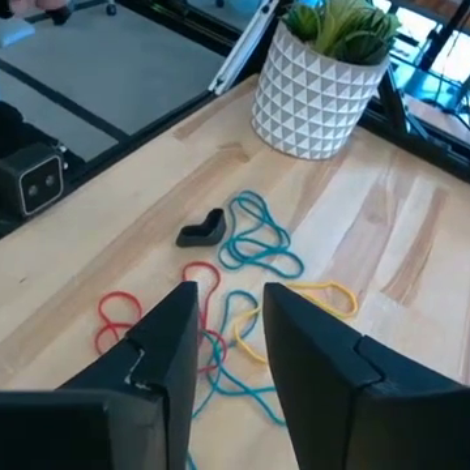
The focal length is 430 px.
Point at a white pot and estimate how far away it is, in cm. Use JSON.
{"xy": [313, 93], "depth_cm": 45.3}
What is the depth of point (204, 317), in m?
0.336
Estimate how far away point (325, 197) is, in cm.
47.6
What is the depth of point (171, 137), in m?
0.488
